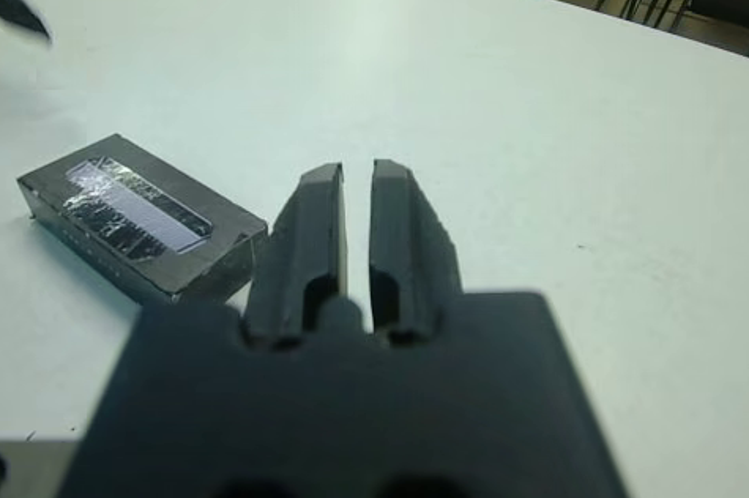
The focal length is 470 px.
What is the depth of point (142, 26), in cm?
42.9
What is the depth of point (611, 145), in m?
0.343
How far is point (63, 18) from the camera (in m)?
0.430
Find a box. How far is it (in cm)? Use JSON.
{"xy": [152, 229], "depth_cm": 21.1}
